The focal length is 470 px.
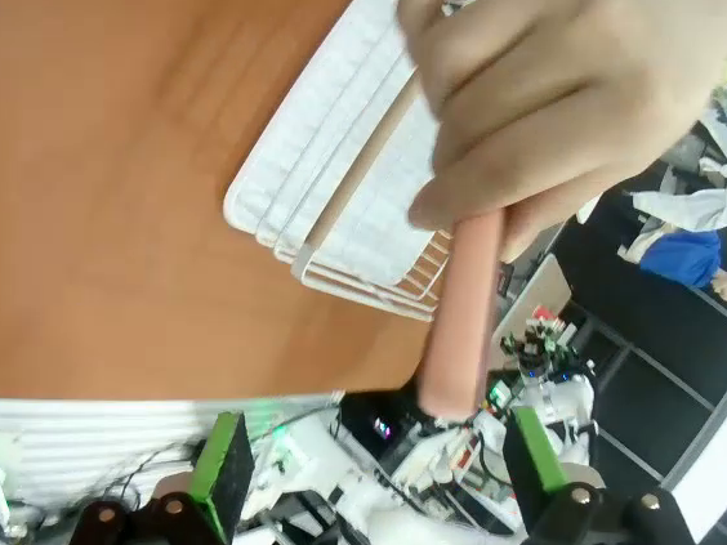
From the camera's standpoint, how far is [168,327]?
1.605 ft

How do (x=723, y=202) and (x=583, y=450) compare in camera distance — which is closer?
(x=583, y=450)

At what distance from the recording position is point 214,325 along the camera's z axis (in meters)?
0.543

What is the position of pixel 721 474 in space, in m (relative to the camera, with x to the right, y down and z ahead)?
(3.037, 1.684, 2.850)

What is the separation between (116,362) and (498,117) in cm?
47.1

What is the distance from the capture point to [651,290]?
423.3cm

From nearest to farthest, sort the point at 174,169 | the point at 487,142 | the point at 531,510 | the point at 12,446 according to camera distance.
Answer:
the point at 531,510 → the point at 487,142 → the point at 174,169 → the point at 12,446

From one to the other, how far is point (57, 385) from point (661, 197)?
250.7 centimetres

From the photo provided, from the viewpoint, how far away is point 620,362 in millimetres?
4287

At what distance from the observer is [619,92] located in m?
0.112

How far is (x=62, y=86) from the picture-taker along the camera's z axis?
0.277 meters

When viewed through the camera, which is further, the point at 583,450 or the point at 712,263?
the point at 712,263

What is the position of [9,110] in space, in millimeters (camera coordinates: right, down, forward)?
(-255, -120, 253)

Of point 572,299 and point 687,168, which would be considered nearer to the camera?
point 687,168

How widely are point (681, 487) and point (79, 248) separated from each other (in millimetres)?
4395

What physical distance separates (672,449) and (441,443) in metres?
3.089

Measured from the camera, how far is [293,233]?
21.98 inches

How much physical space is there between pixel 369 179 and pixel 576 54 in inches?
19.59

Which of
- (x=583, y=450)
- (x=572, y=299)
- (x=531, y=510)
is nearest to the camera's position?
(x=531, y=510)

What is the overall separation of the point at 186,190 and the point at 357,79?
22.2 centimetres

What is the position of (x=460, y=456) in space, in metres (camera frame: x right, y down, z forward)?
(0.552, 1.044, 2.472)

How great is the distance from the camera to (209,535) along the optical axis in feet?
0.272

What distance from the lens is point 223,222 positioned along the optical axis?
0.473 metres
